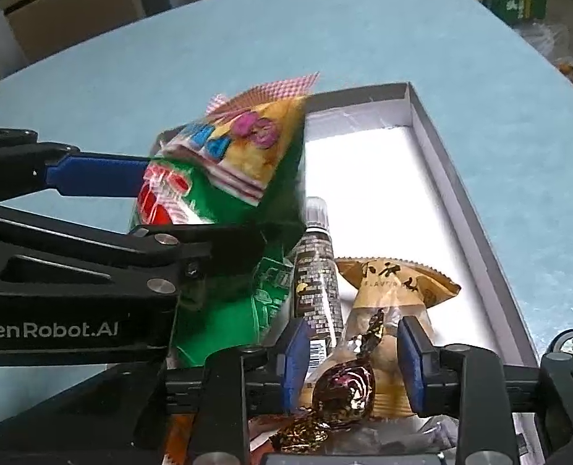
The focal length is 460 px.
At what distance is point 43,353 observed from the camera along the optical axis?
0.296ft

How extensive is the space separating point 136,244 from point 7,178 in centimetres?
8.2

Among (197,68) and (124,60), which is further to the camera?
(124,60)

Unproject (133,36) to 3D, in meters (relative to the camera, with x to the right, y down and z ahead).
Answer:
(-0.226, -0.272, 0.587)

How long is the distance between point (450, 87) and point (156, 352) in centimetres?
32.5

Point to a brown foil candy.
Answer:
[345, 391]

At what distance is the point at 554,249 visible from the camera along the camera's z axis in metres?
0.225

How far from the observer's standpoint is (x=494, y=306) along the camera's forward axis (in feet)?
0.653

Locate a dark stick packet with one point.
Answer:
[318, 276]

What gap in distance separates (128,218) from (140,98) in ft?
0.592

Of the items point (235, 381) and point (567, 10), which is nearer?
point (235, 381)

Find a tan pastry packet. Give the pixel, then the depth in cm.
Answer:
(395, 289), 18.1 cm

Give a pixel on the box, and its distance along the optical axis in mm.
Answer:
[444, 178], 254 mm

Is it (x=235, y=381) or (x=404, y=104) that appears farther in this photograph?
(x=404, y=104)

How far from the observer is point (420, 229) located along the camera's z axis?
10.11 inches

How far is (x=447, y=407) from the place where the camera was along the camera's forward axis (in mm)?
90

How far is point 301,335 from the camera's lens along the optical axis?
11.7 cm

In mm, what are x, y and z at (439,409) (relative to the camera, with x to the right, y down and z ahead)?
(32, 39, 90)

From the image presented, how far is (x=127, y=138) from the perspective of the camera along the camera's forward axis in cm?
40.3

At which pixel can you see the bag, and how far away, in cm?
(228,178), 15.8 cm

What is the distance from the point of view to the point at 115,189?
18.9 cm

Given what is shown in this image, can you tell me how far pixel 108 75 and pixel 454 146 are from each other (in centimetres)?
42.4
